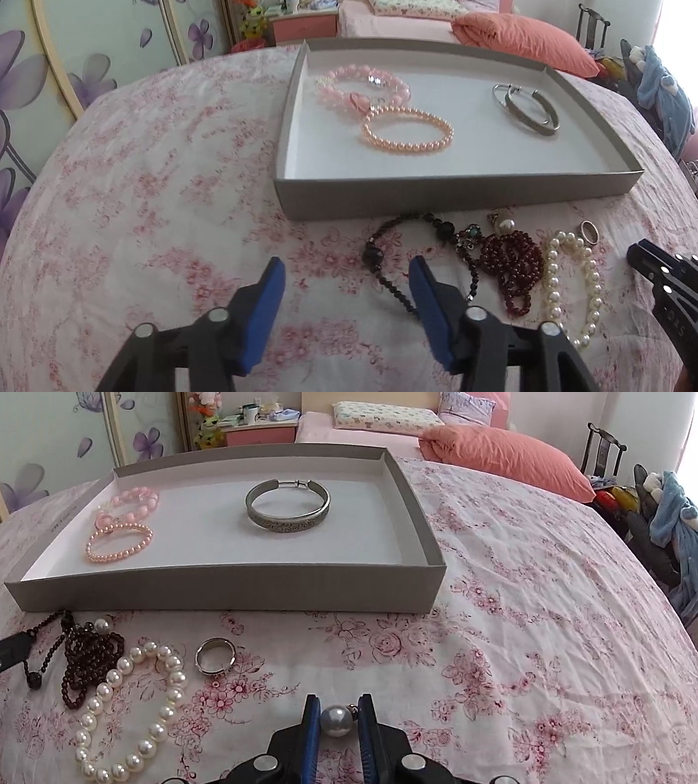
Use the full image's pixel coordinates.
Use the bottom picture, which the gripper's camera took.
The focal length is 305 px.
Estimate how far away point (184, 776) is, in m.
0.104
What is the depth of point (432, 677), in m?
0.144
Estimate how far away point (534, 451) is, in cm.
86.3
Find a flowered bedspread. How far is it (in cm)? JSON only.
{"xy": [537, 604], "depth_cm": 18.3}
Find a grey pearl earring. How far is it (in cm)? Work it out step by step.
Position in the image: (337, 721)
Edge pixels: (337, 705), (337, 737)
Span in pixels = 737 − 705 = 32 px
Actual span ≈ 1.3 cm
Depth = focal length × actual span ÷ span in pixels = 305 × 1.3 ÷ 32 = 12.4 cm
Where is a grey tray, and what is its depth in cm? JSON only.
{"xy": [221, 589], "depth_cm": 14.7}
